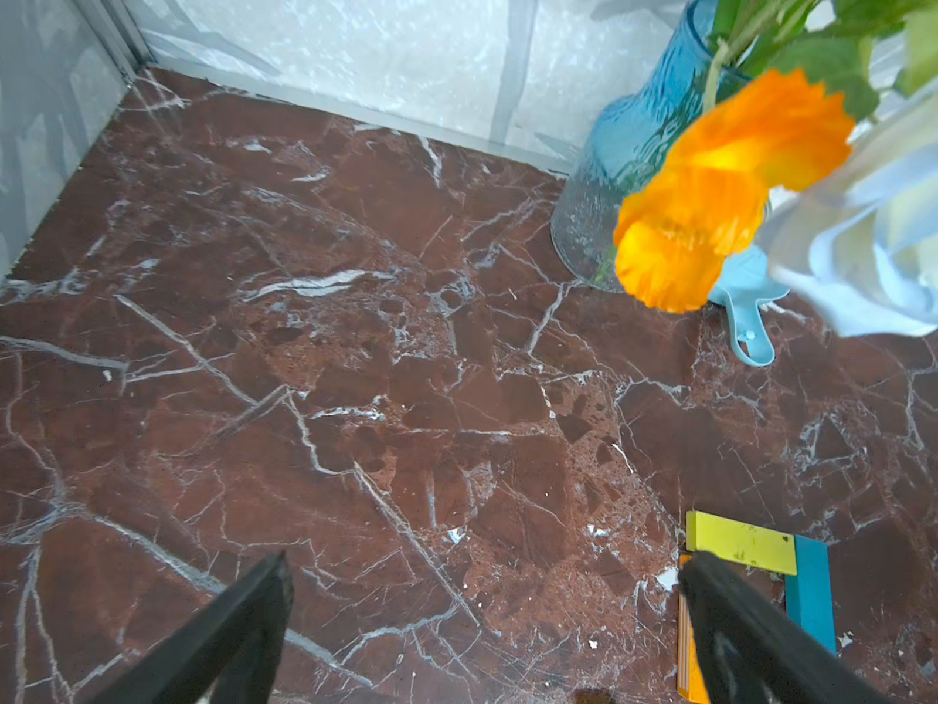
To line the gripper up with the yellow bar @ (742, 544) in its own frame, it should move 21 cm to the right and 19 cm down.
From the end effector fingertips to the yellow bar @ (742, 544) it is 32 cm.
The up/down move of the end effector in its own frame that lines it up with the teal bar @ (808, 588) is 21 cm down.
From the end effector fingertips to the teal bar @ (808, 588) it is 36 cm.
